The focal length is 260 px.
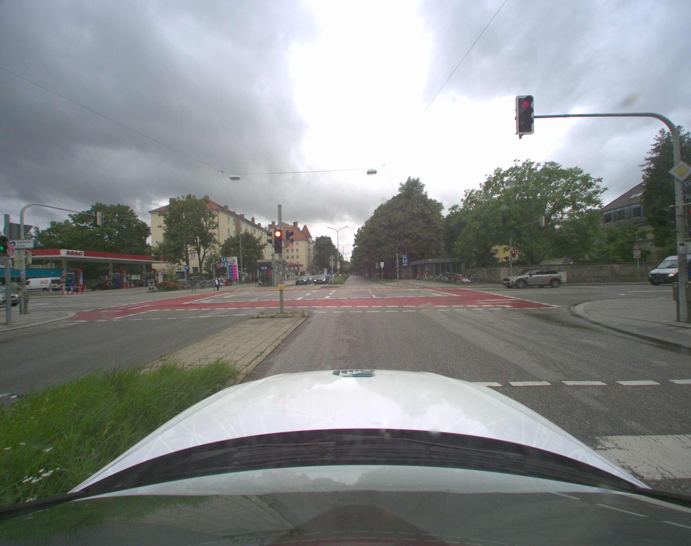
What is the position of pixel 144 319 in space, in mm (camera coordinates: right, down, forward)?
(-8180, 1884, 10247)

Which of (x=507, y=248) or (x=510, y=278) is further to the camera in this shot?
(x=507, y=248)

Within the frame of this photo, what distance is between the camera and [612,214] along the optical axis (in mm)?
39369

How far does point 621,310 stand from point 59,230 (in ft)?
317

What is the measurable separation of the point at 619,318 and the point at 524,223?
22418 millimetres

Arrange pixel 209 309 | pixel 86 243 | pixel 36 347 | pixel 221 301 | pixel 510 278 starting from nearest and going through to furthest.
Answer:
1. pixel 36 347
2. pixel 209 309
3. pixel 221 301
4. pixel 510 278
5. pixel 86 243

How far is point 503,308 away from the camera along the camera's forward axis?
10.3m

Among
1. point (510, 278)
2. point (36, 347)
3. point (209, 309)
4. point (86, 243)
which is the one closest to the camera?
point (36, 347)

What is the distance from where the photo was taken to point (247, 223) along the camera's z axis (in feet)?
238

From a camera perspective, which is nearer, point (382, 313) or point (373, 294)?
point (382, 313)

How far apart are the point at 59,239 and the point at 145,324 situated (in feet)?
268

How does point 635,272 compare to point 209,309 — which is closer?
point 209,309

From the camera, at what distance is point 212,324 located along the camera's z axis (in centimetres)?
836

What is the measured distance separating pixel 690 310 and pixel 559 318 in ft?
13.3

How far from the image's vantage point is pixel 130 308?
1421 centimetres

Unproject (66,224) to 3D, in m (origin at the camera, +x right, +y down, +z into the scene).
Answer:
(-71.27, -11.68, 64.89)

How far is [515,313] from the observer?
29.8 feet

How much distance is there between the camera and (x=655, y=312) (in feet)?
26.8

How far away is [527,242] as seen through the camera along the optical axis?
26164 millimetres

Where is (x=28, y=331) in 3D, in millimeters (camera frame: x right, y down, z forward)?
(-10481, 1931, 8419)

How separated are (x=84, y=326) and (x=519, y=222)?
108ft

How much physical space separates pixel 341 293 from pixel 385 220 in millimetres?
36066

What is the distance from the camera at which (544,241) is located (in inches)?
1010
